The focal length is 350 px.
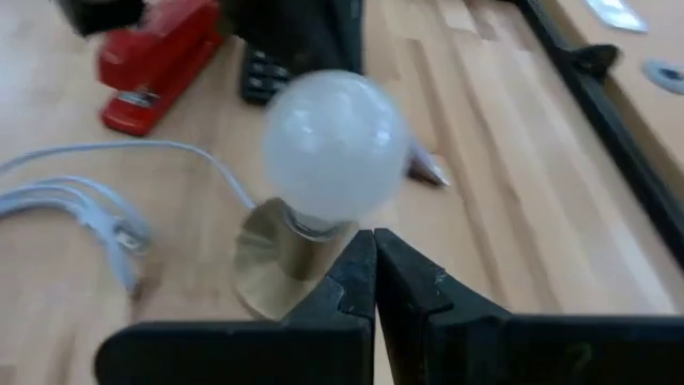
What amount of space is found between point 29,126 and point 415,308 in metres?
0.329

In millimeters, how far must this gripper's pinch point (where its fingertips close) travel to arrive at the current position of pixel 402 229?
171

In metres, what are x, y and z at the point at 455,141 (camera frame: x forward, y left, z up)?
(0.344, -0.113, 0.051)

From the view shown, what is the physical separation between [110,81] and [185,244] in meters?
0.131

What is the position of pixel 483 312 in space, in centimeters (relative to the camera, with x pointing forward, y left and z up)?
(5.8, -2.4, -2.0)

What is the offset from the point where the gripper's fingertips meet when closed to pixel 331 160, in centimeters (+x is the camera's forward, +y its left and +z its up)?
(0.8, 1.4, 2.9)

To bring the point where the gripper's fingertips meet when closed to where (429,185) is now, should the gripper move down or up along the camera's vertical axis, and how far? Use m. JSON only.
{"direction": "up", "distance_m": 0.025}

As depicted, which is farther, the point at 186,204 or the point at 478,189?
the point at 478,189

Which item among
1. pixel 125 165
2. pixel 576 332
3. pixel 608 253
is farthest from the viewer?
pixel 608 253

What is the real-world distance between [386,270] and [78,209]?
0.233 m

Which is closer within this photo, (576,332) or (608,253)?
(576,332)

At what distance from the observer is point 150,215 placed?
0.244 metres

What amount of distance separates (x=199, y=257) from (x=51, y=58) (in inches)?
9.37

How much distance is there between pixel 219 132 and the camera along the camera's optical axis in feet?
0.969

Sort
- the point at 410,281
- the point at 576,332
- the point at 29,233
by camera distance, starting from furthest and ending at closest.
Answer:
the point at 29,233 → the point at 410,281 → the point at 576,332

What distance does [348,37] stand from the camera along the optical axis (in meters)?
0.163

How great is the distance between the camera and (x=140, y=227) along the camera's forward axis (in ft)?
0.774

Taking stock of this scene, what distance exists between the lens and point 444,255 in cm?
27.1

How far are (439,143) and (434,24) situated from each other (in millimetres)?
217

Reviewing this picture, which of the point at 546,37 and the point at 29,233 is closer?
the point at 29,233

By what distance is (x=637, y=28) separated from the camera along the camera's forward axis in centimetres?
56.2

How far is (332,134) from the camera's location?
116 mm

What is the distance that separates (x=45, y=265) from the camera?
0.700 feet

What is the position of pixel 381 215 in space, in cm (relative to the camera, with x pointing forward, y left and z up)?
(28.0, -3.1, -1.8)

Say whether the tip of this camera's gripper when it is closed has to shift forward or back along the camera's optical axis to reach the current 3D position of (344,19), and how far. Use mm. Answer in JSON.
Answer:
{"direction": "forward", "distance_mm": 52}

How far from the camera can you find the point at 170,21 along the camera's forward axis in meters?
0.276

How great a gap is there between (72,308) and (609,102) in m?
0.550
